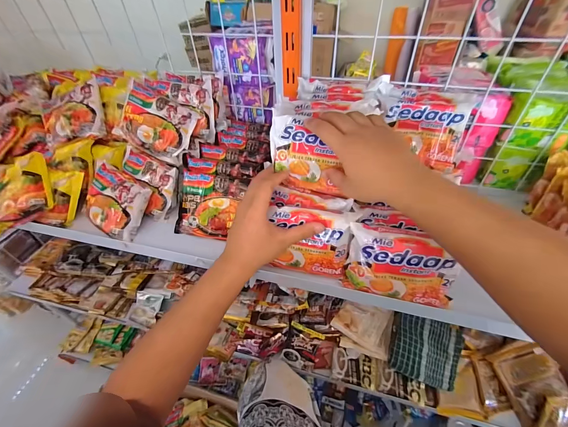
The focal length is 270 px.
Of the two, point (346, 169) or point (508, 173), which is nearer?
point (346, 169)

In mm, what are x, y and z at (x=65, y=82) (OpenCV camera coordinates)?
(-452, -271, 557)

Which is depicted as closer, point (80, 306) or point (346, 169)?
point (346, 169)

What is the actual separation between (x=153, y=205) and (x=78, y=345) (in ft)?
3.31

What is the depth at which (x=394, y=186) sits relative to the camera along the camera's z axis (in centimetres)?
27.6

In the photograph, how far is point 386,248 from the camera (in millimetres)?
319

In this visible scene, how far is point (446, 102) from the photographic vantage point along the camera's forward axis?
0.41 metres

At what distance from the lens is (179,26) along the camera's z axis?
1.567 ft

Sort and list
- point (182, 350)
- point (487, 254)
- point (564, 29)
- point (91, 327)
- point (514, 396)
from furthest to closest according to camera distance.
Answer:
point (564, 29) > point (91, 327) > point (514, 396) > point (182, 350) > point (487, 254)

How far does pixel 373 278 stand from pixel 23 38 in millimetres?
872

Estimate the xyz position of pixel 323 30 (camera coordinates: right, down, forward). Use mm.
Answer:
(260, -1208, 1752)

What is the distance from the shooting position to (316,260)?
364 millimetres

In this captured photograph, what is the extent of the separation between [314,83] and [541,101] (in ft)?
1.19

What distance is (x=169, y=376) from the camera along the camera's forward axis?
29.5 cm

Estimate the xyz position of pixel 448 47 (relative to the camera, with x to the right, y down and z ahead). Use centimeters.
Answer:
(101.5, -102.7, 162.6)

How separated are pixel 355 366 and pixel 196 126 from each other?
63.4 centimetres

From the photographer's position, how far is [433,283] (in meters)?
0.32

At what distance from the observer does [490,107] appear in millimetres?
438

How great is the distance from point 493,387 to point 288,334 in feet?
1.57

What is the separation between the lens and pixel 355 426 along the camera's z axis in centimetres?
87.1

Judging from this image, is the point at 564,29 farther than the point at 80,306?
Yes

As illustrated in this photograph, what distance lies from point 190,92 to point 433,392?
0.81 metres

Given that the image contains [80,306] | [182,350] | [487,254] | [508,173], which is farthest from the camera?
[80,306]
